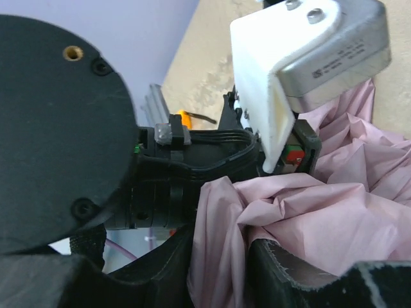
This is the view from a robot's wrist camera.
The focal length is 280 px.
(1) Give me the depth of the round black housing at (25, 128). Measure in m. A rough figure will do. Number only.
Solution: 0.07
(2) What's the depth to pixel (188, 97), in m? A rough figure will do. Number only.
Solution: 0.50
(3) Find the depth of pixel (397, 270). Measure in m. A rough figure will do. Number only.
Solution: 0.03
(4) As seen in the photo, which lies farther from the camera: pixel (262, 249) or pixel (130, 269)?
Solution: pixel (262, 249)
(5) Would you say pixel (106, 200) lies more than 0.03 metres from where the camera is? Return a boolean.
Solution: true
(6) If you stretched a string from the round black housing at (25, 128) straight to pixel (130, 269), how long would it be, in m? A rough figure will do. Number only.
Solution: 0.05
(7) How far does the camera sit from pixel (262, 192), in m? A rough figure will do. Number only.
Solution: 0.13
